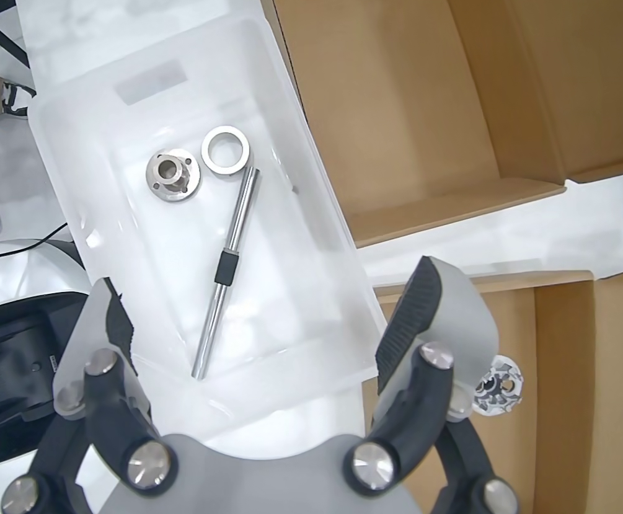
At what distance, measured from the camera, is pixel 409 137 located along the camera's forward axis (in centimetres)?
32.4

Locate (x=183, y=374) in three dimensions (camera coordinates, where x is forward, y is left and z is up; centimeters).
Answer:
(30.4, 13.4, -12.4)

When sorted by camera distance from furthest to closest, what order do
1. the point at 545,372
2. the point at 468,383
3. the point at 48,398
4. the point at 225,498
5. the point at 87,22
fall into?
the point at 48,398
the point at 545,372
the point at 87,22
the point at 468,383
the point at 225,498

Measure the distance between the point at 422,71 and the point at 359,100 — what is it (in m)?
0.077

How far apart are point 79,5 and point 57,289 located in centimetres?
49.8

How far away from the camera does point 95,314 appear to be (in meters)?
0.089

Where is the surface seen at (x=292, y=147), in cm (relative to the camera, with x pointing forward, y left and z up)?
(27.9, 1.8, 10.3)

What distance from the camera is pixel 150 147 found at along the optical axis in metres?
0.287

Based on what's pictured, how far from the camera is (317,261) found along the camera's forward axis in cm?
31.9

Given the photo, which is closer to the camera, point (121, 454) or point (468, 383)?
point (121, 454)

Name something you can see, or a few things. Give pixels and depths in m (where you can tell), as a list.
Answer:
- rod (230, 242): 0.301 m
- ring (225, 150)
- flange (175, 173): 0.287 m
- tray (322, 186): 0.234 m

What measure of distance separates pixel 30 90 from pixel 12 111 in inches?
3.24

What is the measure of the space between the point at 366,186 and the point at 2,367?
2.570 feet

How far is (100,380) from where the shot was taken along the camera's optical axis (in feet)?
0.229

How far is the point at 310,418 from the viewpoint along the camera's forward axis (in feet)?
1.071

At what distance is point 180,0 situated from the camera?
284mm

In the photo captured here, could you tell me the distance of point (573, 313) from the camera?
31.3 centimetres

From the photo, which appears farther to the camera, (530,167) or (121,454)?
(530,167)
